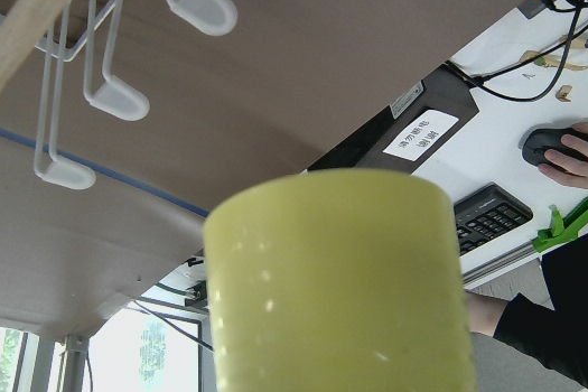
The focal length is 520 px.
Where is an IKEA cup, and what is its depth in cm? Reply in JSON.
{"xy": [337, 316], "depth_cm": 9.9}
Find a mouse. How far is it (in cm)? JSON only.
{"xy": [572, 148], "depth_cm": 70.8}
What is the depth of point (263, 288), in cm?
10.5
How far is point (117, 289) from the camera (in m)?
0.70
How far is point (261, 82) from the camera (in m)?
0.45
